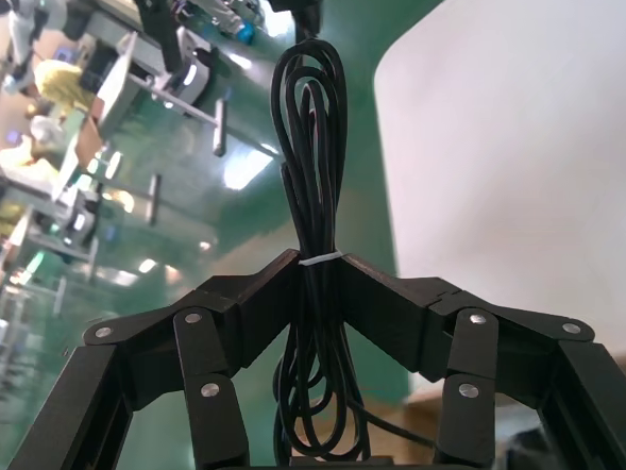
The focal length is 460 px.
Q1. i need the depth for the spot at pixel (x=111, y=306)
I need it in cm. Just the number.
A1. 347.8

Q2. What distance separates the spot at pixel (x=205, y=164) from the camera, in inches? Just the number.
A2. 121.3

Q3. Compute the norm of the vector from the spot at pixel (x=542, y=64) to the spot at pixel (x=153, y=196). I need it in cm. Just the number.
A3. 348.7

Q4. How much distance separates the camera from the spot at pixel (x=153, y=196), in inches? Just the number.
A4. 142.6

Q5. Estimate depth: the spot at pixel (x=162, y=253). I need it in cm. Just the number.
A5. 307.9

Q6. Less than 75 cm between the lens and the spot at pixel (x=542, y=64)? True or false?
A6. True.

